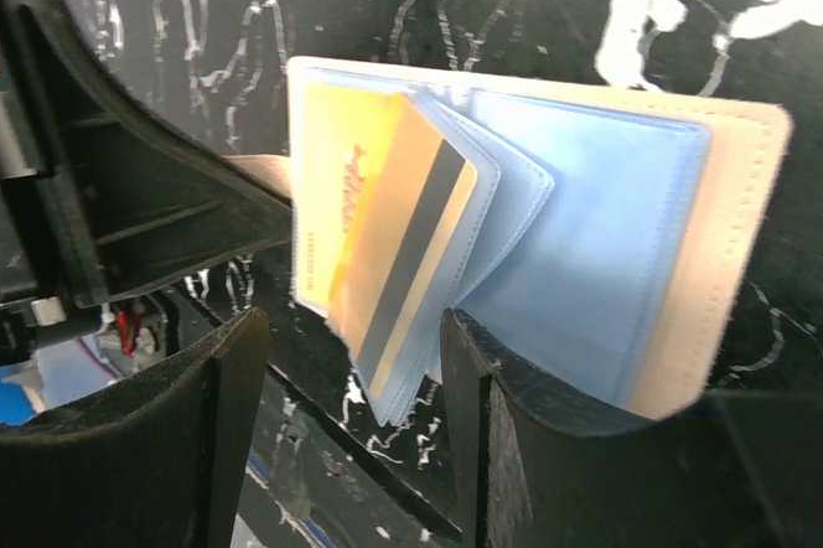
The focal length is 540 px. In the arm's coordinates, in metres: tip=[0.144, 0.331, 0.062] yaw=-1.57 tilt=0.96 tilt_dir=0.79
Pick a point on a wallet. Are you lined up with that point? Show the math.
Wallet: pixel (541, 203)
Where the gripper would land if lowered straight down: (417, 295)
Error right in the image ≈ 0.034 m
Error up in the image ≈ 0.032 m
Image right, in the arm's axes = (cos(yaw), sin(yaw)) = (cos(-1.57), sin(-1.57)) = (0.001, -1.000)
Image up, in the arm's axes = (-sin(yaw), cos(yaw)) = (1.000, 0.001)
Move = error right · image right + error up · image up = 0.034 · (0.001, -1.000) + 0.032 · (1.000, 0.001) = (0.032, -0.034) m
Goal = tip + move = (0.144, 0.331) + (0.032, -0.034) = (0.176, 0.297) m
Distance to move = √(0.032² + (-0.034)²) = 0.047 m
Lined up (within 0.02 m)? 0.047 ≥ 0.02, so no
